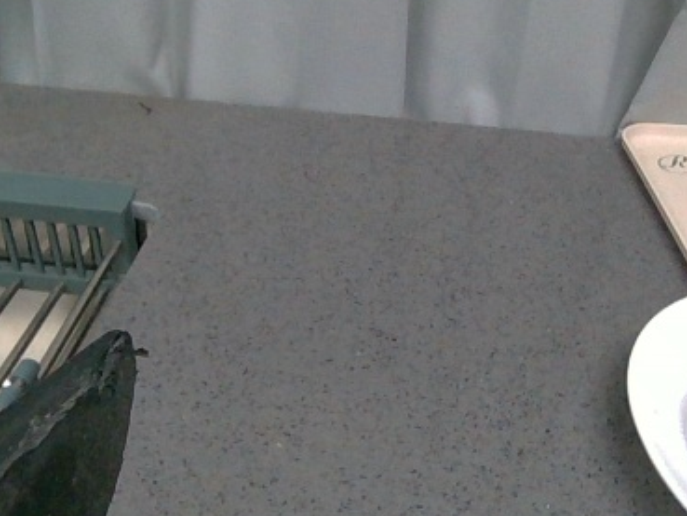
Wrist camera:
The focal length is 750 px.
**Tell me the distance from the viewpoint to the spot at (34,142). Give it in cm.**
64.2 cm

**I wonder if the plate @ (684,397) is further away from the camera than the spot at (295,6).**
No

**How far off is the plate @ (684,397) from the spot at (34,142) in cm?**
54.1 cm

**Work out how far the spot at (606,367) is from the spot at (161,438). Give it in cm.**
25.6 cm

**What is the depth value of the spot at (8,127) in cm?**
66.1 cm

